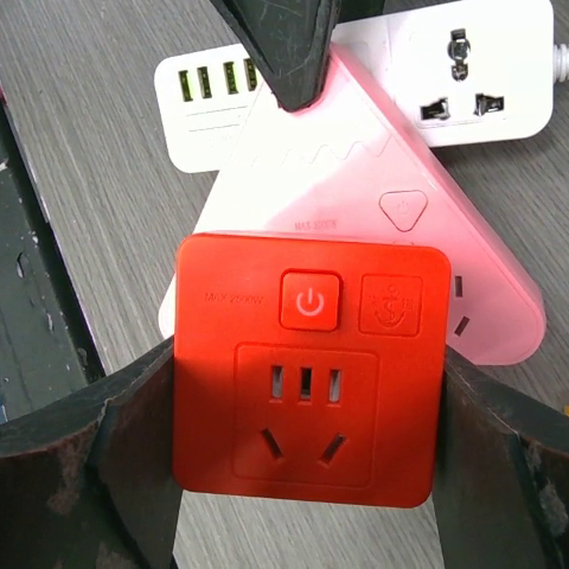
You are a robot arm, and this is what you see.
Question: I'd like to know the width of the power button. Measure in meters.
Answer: 0.012 m

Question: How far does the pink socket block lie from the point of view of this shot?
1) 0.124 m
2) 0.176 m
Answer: 2) 0.176 m

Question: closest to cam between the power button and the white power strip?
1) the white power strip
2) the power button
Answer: 2) the power button

